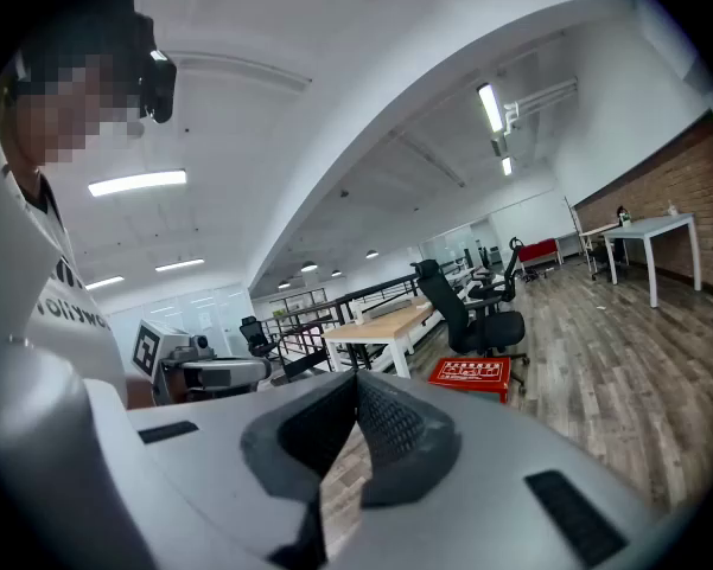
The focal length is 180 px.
Checking the spot at [508, 257] against the spot at [492, 325], the farther from the camera turns out to be the spot at [508, 257].
In terms of distance to the camera, between the spot at [469, 166] and the spot at [422, 135] the larger belongs to the spot at [469, 166].
The segment joining the spot at [328, 172] and the spot at [469, 166] has a length of 15.6 feet.
By my estimate, the spot at [242, 364] is 0.6 feet from the camera.
From the viewpoint of this photo, the spot at [386, 120] is 3.3 feet away.
The z-distance from the camera to the spot at [328, 172] is 4.8 feet.
The estimated distance from the spot at [242, 364] to the spot at [508, 257] is 22.0 feet.
